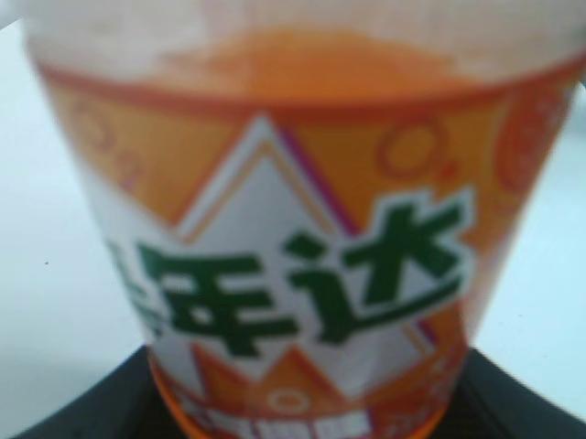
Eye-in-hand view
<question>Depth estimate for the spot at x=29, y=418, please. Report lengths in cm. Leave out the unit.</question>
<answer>16.6</answer>
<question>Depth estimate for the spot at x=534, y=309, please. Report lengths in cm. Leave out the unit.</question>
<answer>20.2</answer>
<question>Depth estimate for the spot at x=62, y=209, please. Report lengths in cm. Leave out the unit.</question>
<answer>24.6</answer>
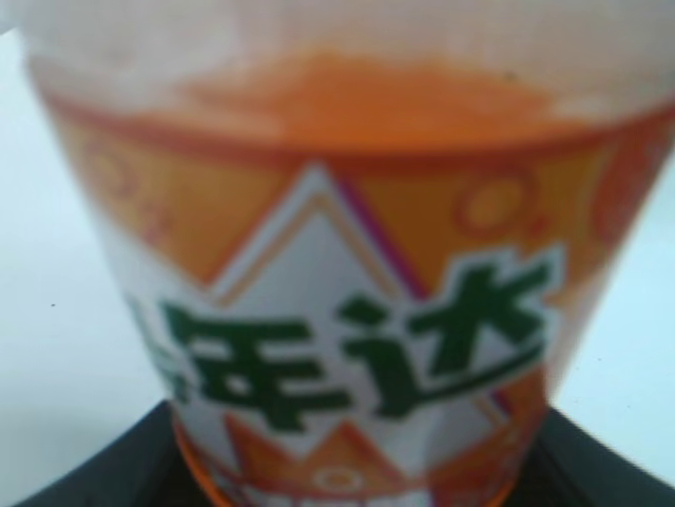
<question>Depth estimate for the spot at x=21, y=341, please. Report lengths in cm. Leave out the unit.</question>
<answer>20.6</answer>
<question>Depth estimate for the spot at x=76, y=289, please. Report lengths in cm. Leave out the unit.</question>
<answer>22.5</answer>
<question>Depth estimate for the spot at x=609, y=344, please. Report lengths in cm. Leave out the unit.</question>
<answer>20.5</answer>
